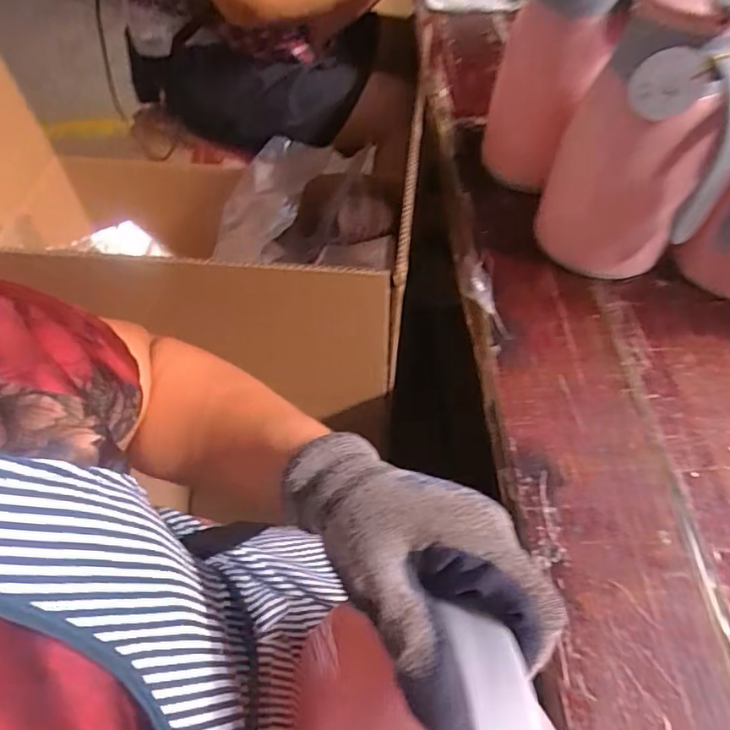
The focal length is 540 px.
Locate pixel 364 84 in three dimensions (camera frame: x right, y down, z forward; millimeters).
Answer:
(-2, -532, 1039)

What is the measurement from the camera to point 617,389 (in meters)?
0.518

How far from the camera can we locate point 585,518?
450 millimetres

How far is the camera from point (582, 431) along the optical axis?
497mm

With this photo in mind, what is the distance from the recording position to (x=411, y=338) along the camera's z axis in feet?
5.028

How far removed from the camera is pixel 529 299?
1.903 feet

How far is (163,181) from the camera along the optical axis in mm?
1074

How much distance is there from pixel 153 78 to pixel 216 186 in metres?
0.366

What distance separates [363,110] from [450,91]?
0.361 meters

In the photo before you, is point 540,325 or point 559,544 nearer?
point 559,544

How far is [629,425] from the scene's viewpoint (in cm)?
49.7

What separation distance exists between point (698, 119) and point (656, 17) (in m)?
0.089

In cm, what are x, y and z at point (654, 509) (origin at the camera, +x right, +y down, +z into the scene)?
(23.7, 11.9, 45.3)

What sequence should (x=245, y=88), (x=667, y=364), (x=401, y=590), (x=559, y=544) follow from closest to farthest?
(x=401, y=590) < (x=559, y=544) < (x=667, y=364) < (x=245, y=88)

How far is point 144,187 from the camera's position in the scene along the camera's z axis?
1.095 metres

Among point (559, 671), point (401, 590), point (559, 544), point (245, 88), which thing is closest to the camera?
point (401, 590)

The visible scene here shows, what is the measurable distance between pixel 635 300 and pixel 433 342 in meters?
0.953

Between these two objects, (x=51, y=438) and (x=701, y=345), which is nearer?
(x=51, y=438)

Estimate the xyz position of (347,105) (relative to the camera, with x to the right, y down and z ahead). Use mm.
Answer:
(-34, -492, 1037)

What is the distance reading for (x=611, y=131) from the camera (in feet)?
1.630

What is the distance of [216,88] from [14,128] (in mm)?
388

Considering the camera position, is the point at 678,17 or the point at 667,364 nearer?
the point at 678,17

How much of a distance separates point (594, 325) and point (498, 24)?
28.37 inches
